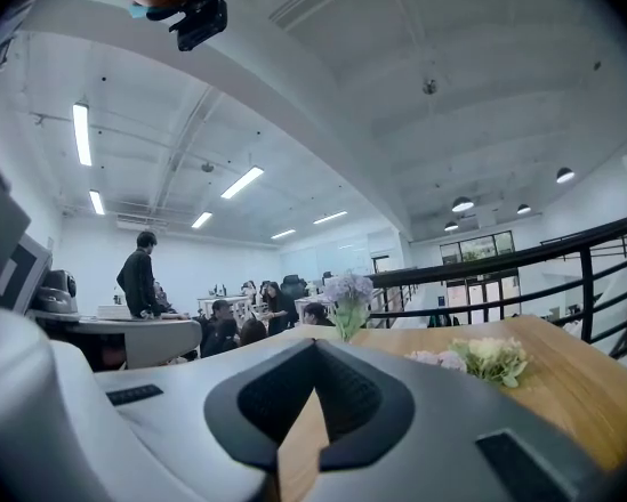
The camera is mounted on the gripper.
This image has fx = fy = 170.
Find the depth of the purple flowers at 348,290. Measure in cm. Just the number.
40
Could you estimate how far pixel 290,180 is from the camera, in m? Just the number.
4.24
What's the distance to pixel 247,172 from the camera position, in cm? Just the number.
248
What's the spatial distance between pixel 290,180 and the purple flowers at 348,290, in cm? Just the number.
434
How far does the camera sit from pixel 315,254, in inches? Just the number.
239
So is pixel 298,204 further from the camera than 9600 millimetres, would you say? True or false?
false
